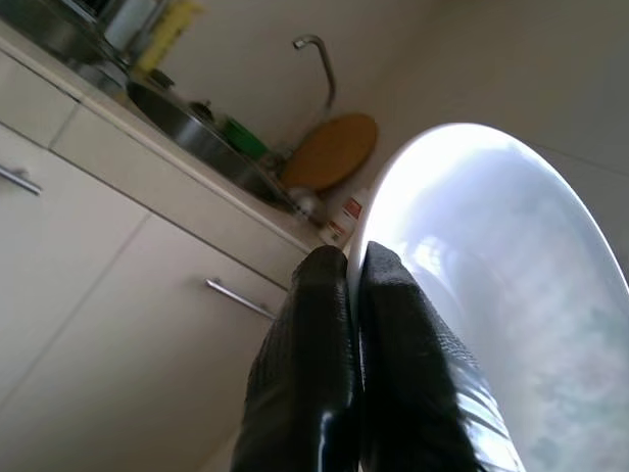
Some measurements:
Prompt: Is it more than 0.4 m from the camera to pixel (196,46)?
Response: yes

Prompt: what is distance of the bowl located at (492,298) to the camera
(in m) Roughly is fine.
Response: approx. 0.16 m

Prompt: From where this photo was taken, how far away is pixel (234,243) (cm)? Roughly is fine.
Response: approx. 62 cm

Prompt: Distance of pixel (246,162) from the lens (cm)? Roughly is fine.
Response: approx. 97 cm

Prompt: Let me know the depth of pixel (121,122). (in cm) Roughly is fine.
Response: approx. 49 cm

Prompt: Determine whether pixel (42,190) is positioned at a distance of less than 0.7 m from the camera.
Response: yes

